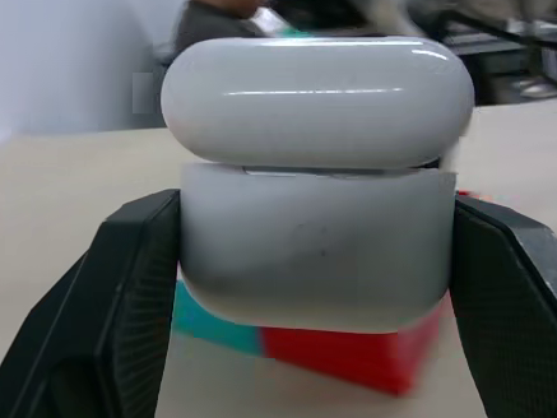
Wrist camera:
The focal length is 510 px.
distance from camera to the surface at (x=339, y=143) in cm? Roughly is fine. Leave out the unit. 8
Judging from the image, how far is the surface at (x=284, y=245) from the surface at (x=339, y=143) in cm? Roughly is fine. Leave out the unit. 2
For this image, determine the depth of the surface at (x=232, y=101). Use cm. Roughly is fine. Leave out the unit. 9
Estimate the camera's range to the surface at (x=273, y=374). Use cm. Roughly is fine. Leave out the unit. 26
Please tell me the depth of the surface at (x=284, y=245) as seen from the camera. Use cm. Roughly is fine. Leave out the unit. 9
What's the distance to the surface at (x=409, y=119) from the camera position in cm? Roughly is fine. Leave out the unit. 8
